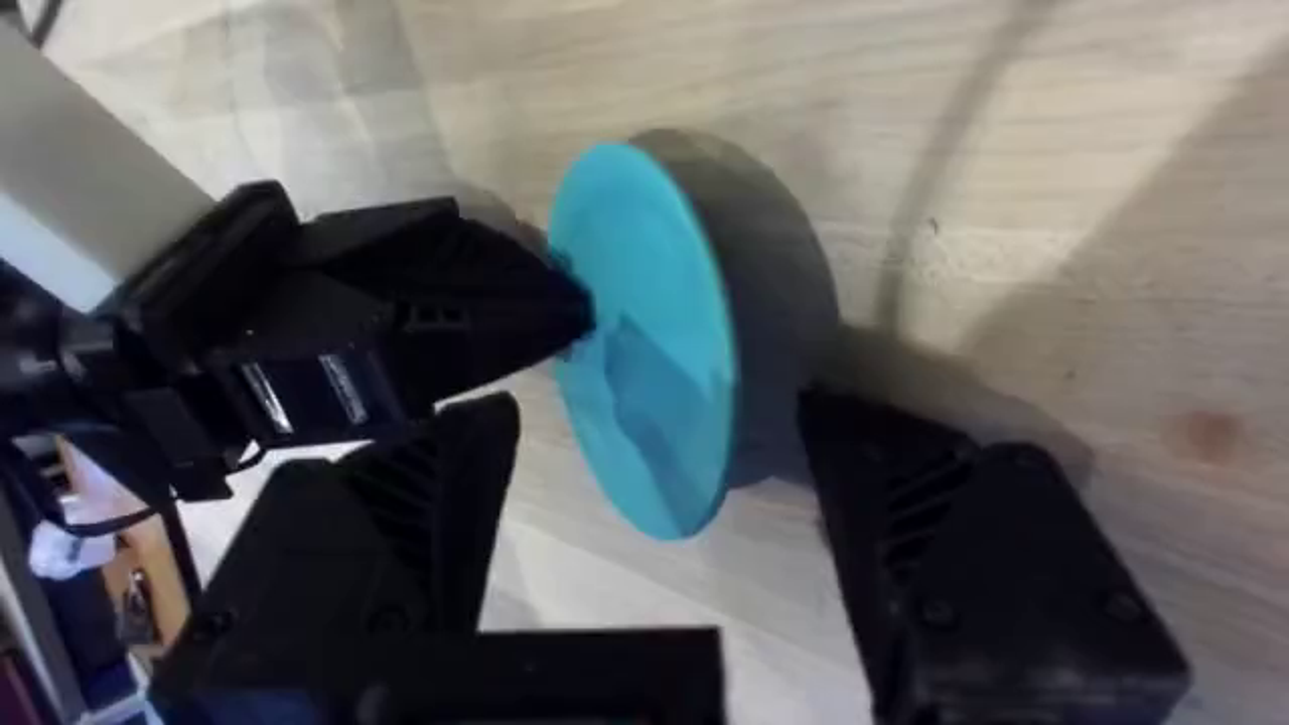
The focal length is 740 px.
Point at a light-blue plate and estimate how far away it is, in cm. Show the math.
Pixel: (647, 375)
Edge pixels: (637, 150), (655, 536)
Size in pixels = sqrt((655 - 637)**2 + (536 - 150)**2) = 386 px
Physical size ~ 11.0 cm
Distance = focal length * physical size / size in pixels = 740 * 11.0 / 386 = 21.1 cm
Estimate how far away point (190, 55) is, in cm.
40.5
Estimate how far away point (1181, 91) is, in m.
0.135
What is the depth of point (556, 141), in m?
0.242
